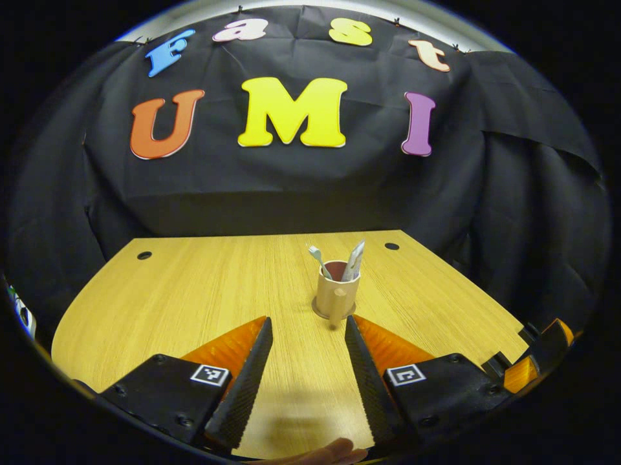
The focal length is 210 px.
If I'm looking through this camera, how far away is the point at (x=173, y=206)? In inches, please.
23.6 in
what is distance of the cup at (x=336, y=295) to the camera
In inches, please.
11.9 in
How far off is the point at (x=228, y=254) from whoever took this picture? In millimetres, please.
563 mm
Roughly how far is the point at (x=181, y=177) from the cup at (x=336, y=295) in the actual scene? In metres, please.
0.626 m
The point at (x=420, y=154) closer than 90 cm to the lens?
Yep
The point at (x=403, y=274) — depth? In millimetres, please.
488 mm
